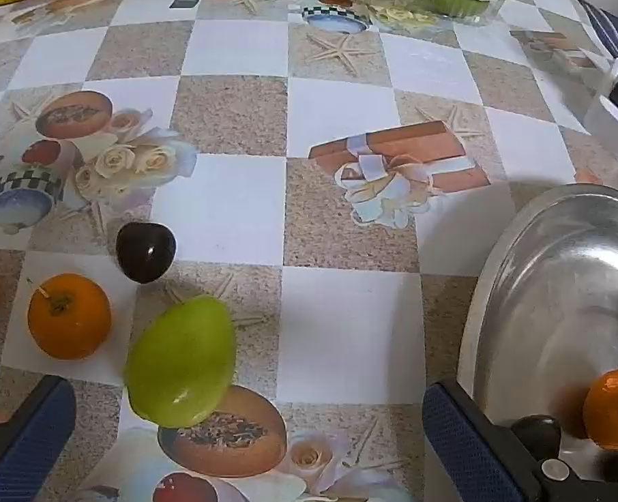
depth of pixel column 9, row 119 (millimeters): 211
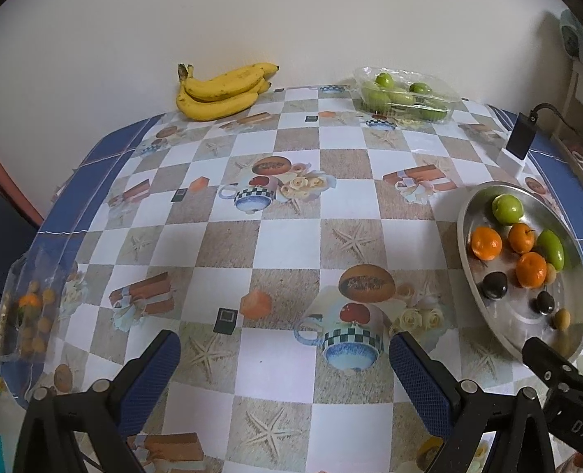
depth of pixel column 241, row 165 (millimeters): 341
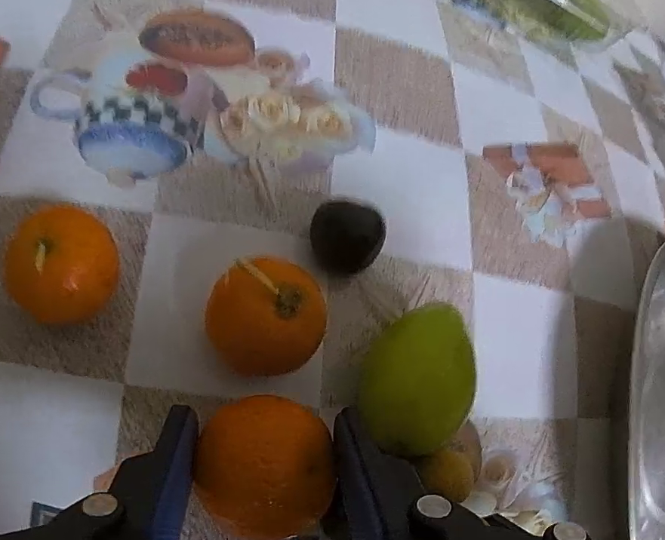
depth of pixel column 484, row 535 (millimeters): 70
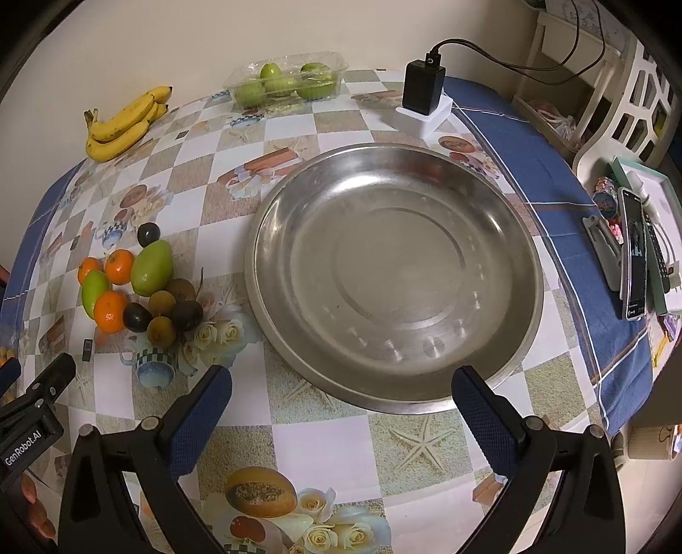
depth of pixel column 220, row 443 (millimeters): 152
